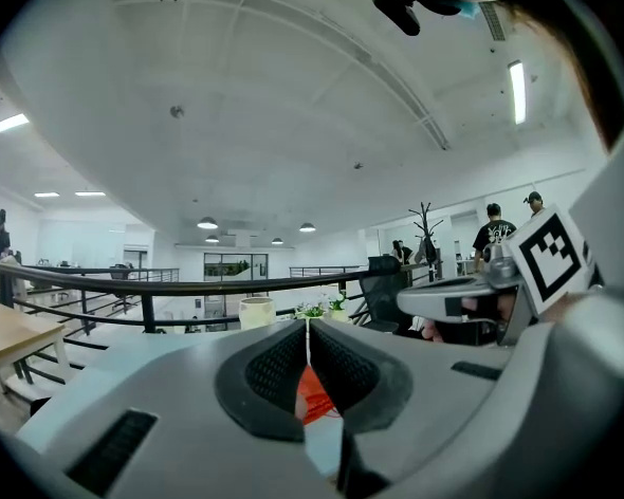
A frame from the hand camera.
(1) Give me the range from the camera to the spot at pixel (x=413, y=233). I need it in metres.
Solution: 4.31m
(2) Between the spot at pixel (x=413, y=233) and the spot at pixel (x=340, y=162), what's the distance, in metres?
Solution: 2.95m
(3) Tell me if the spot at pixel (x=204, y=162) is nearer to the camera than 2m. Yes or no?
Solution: No
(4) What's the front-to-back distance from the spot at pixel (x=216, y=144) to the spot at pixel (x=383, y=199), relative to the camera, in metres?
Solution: 1.70m
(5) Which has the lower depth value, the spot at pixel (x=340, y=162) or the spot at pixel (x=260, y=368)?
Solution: The spot at pixel (x=260, y=368)
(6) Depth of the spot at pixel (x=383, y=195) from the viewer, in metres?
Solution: 4.12m
